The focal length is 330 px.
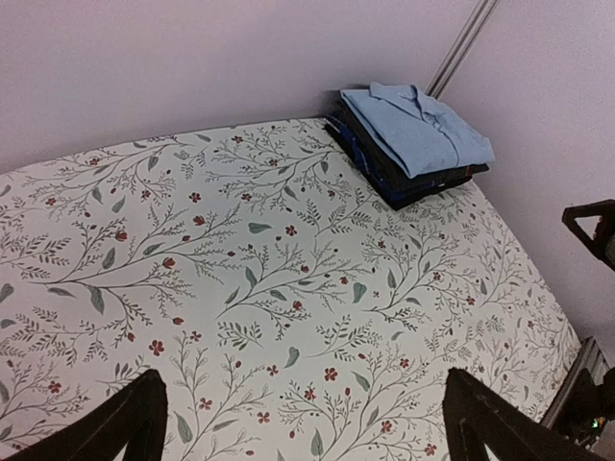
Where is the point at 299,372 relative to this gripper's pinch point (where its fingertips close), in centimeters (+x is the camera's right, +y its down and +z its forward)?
(-0.6, 11.3, 25.1)

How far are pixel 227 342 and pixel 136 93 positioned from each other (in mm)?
369

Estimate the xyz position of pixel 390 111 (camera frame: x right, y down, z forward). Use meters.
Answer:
(0.149, -0.198, 0.531)

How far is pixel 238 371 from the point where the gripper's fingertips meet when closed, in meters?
0.264

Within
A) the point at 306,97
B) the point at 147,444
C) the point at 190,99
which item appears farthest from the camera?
the point at 306,97

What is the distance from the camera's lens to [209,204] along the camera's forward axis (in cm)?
44.0

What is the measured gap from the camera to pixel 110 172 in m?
0.419

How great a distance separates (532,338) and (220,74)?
2.318ft

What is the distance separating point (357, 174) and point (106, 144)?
1.415ft

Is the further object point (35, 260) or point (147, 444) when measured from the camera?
point (35, 260)

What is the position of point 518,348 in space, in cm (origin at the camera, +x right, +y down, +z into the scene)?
(36.7, 21.0, 45.4)

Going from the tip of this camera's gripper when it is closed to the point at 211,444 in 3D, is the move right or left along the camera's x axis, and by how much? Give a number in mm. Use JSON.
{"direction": "left", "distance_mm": 94}

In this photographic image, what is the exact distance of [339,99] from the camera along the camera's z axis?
0.600m

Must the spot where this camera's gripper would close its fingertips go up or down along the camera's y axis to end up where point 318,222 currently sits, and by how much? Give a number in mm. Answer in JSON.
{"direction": "up", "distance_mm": 57}

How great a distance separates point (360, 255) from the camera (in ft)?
1.532

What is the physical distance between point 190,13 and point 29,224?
35.4cm

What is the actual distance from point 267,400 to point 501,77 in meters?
0.784

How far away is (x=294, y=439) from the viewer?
29.8cm

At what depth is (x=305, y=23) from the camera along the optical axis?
45.5 cm

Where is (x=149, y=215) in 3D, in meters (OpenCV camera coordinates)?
(-0.205, -0.014, 0.401)

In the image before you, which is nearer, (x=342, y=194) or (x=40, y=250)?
(x=40, y=250)

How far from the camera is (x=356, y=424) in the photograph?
0.324 meters

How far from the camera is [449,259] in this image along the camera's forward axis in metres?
0.518

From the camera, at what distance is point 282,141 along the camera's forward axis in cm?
56.1

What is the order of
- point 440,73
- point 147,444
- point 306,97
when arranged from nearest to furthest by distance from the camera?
point 147,444 → point 306,97 → point 440,73

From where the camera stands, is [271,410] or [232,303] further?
[232,303]

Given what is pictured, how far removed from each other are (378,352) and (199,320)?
0.726 feet
